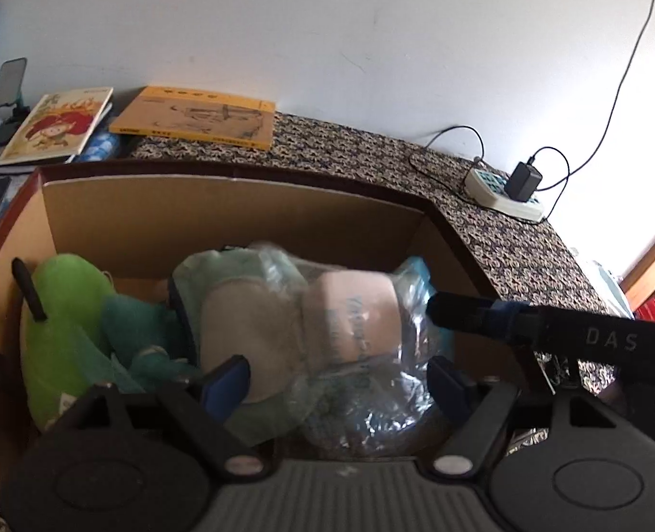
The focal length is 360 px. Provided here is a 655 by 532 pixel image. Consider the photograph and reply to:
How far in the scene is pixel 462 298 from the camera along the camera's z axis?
16.7 centimetres

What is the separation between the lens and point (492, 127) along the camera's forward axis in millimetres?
693

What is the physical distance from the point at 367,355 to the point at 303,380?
0.096 feet

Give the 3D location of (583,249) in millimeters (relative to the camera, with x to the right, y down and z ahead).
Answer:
(818, -58, 935)

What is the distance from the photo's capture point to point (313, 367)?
0.478ft

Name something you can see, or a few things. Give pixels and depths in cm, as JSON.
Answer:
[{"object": "pale teal soft toy", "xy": [238, 311], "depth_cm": 17.0}, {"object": "charger", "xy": [525, 181], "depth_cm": 54.4}, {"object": "open cardboard box", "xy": [224, 215], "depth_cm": 27.0}, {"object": "green plush toy", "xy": [58, 334], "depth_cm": 14.7}]

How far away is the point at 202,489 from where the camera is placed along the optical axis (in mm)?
52

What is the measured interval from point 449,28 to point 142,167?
606mm

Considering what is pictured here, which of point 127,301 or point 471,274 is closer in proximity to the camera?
point 127,301

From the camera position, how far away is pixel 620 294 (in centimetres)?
81.4

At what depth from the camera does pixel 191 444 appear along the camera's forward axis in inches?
2.63

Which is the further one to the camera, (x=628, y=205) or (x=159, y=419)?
(x=628, y=205)

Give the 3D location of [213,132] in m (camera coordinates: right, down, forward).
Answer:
(-0.170, -0.196, 0.483)

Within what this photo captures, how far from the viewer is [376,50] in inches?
22.37

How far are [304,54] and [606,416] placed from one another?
662 mm

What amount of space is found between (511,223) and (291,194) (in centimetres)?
47.5

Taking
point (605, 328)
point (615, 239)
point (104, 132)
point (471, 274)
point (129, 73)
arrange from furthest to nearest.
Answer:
point (615, 239), point (129, 73), point (104, 132), point (471, 274), point (605, 328)

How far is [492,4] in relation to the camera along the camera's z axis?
493 millimetres
